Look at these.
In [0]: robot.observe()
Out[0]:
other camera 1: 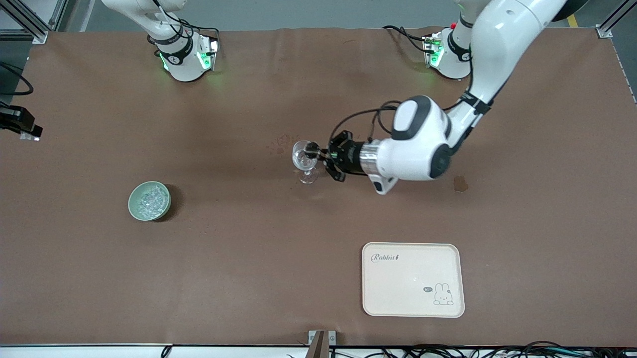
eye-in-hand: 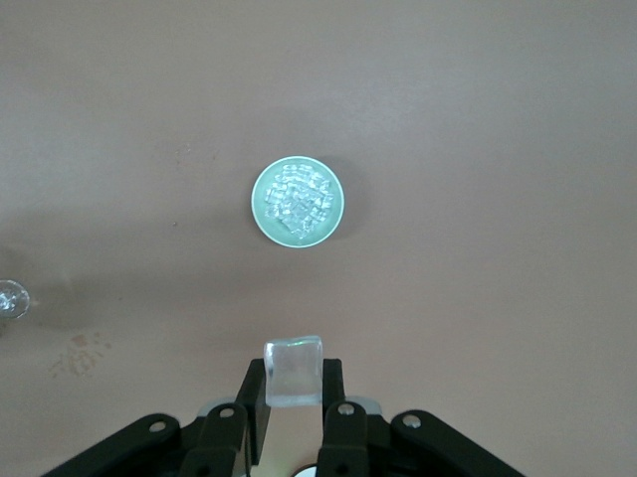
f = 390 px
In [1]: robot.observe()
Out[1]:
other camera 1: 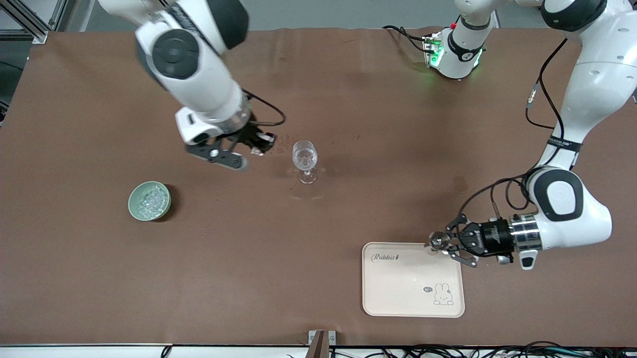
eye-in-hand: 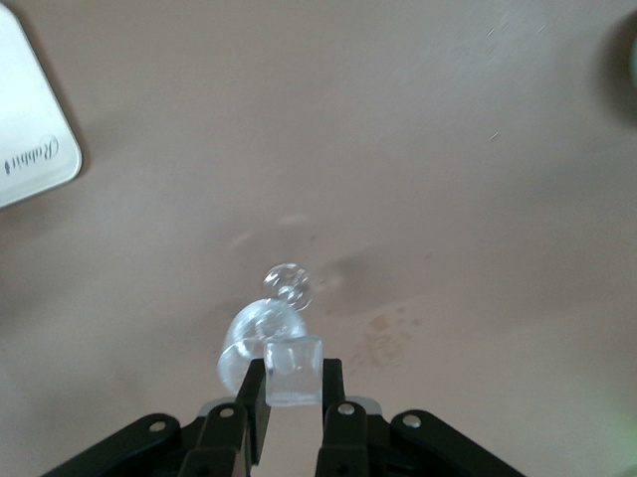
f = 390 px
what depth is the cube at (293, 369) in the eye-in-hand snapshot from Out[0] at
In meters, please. approx. 0.156 metres
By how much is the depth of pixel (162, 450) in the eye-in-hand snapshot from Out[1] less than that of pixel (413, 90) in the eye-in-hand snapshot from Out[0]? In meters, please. 0.467 metres
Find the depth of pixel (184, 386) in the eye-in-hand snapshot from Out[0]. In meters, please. approx. 0.685 metres
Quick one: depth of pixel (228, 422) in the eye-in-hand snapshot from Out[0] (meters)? approx. 0.111 metres
